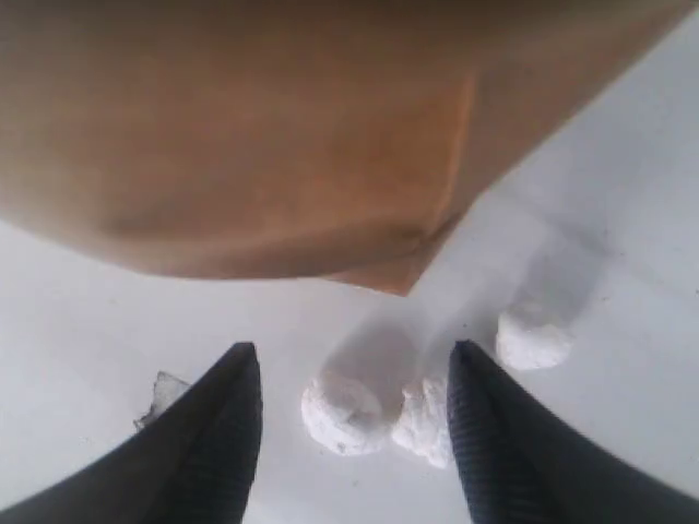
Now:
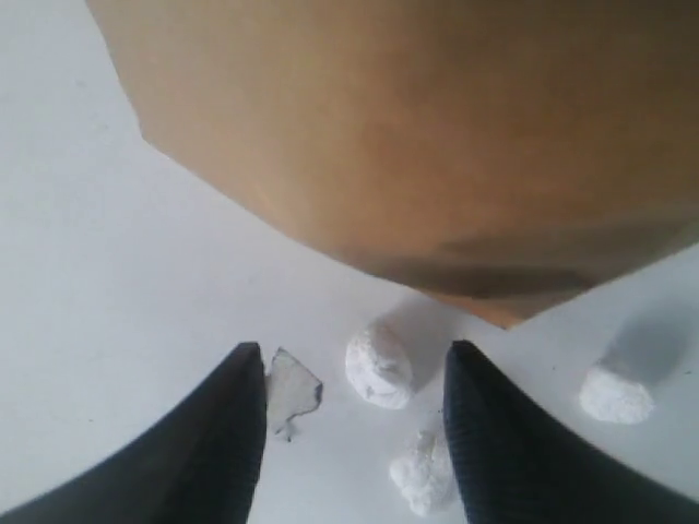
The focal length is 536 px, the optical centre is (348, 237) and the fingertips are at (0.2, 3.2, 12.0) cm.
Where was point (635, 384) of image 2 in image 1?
[546, 326]
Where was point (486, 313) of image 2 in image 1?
[381, 284]
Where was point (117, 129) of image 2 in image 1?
out of view
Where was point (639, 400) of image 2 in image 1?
[554, 340]
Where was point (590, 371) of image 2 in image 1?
[501, 322]
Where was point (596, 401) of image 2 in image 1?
[513, 351]
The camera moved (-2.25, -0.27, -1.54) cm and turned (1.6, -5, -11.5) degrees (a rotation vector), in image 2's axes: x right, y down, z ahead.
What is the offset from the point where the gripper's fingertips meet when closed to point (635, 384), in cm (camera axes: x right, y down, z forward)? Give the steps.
Match in image 1: (546, 326)
Lens distortion: small
Without the rotation = (546, 326) rotated by (-1.6, 5, 11.5) degrees = (578, 389)
Shift in x = 578 - 635 = -57 px
Pixels from centre = 578 - 348 = 230 px
Depth = (focal length * move right - pixels from centre * move ahead) / shift = (536 * (-2.25) - 230 * (-1.54)) / (-57) = (-1206 - (-354.2)) / (-57) = -851.8 / (-57) = 14.9 cm
Right of the camera = (x - centre x) * depth / focal length = (635 - 348) * 14.9 / 536 = 8.0 cm
Down from the camera = (y - centre y) * depth / focal length = (384 - 237) * 14.9 / 536 = 4.1 cm
From the fingertips = (right, down, depth) - fingertips = (8.0, 4.1, 14.9) - (0.2, 3.2, 12.0) = (7.8, 0.9, 2.9) cm
Between the fingers? no
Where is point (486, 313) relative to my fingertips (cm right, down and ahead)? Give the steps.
Match in image 1: (381, 284)
Lens distortion: small
Without the rotation = (381, 284) rotated by (-1.6, 5, 11.5) degrees = (416, 310)
Shift in x = 416 - 486 = -70 px
Pixels from centre = 416 - 348 = 68 px
Depth = (focal length * move right - pixels from centre * move ahead) / shift = (536 * (-2.25) - 68 * (-1.54)) / (-70) = (-1206 - (-104.72)) / (-70) = -1101.28 / (-70) = 15.7 cm
Right of the camera = (x - centre x) * depth / focal length = (486 - 348) * 15.7 / 536 = 4.0 cm
Down from the camera = (y - centre y) * depth / focal length = (313 - 237) * 15.7 / 536 = 2.2 cm
From the fingertips = (right, down, depth) - fingertips = (4.0, 2.2, 15.7) - (0.2, 3.2, 12.0) = (3.8, -1.0, 3.7) cm
Between the fingers? no
